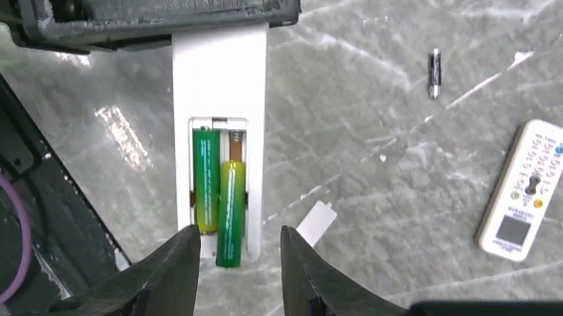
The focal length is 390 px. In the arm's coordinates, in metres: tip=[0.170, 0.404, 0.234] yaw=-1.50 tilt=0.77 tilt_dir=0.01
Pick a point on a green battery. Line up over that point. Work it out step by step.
Green battery: at (206, 138)
Where the gripper would land: (237, 231)
Offset right in the picture ≈ -0.012 m
Offset up in the picture ≈ 0.037 m
Picture right, in the arm's axes = (cos(yaw), sin(yaw)) = (cos(-1.50), sin(-1.50)) = (0.071, -0.997)
Picture up, in the arm's axes = (-sin(yaw), cos(yaw)) = (0.997, 0.071)
Move = offset right × picture right + offset up × picture up = -0.012 × (0.071, -0.997) + 0.037 × (0.997, 0.071) = (0.036, 0.015) m
New position = tip + move = (0.170, 0.404) + (0.036, 0.015) = (0.206, 0.419) m
Distance to move = √(0.036² + 0.015²) = 0.039 m
Already lined up (within 0.02 m)? 0.039 ≥ 0.02, so no
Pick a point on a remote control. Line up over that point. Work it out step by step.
Remote control: at (524, 191)
Where the gripper would land: (237, 231)
Offset right in the picture ≈ 0.269 m
Offset up in the picture ≈ -0.008 m, ignoring height (the point only appears above the landing spot because of the viewpoint)
Picture right, in the arm's axes = (cos(yaw), sin(yaw)) = (cos(-1.50), sin(-1.50)) = (0.071, -0.997)
Picture up, in the arm's axes = (-sin(yaw), cos(yaw)) = (0.997, 0.071)
Move = offset right × picture right + offset up × picture up = 0.269 × (0.071, -0.997) + (-0.008) × (0.997, 0.071) = (0.011, -0.269) m
New position = tip + move = (0.170, 0.404) + (0.011, -0.269) = (0.181, 0.135) m
Distance to move = √(0.011² + (-0.269)²) = 0.269 m
Already lined up (within 0.02 m)? 0.269 ≥ 0.02, so no
